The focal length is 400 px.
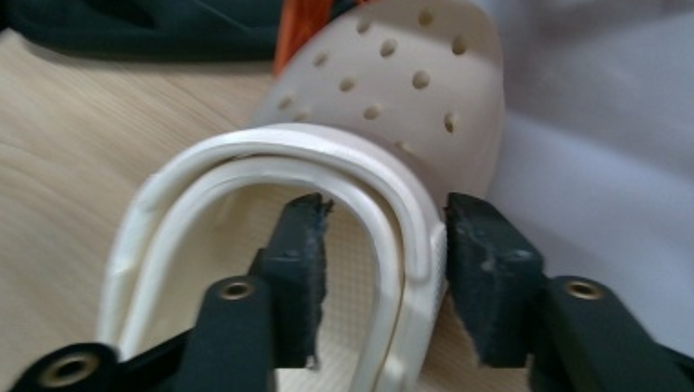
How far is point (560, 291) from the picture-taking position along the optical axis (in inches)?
2.70

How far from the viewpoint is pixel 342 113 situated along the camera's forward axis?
0.490 ft

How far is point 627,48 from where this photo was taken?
0.23 meters

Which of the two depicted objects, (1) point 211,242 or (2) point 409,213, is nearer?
(2) point 409,213

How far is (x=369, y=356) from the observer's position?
0.304 ft

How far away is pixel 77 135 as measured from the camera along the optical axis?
0.26 metres

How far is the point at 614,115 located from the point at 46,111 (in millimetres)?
354

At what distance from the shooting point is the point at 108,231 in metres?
0.22

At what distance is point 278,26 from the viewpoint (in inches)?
10.00

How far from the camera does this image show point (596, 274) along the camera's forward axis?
0.534 feet

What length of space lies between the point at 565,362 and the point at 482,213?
3.9cm

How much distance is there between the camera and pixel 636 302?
155mm

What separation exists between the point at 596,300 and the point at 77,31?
0.35 m

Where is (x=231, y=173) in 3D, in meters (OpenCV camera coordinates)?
(-0.029, -0.006, 0.102)

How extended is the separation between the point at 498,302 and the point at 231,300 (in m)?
0.05

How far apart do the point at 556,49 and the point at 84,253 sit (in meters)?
0.29

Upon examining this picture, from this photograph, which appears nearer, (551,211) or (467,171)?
(467,171)

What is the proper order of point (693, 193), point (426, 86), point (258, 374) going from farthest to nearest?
point (693, 193) → point (426, 86) → point (258, 374)

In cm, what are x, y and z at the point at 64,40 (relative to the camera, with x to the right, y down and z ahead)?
(-20.5, -11.3, 29.1)

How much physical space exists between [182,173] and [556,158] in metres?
0.17

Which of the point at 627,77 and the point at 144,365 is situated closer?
the point at 144,365

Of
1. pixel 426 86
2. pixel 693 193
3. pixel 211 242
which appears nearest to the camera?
pixel 211 242

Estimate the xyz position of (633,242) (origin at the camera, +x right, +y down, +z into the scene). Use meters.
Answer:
(0.124, 0.020, 0.168)
